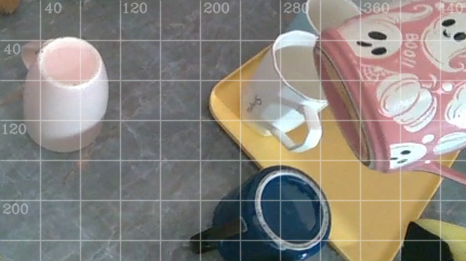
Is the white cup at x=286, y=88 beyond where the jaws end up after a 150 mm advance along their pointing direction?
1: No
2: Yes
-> 2
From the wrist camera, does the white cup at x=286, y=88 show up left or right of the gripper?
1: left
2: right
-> 2
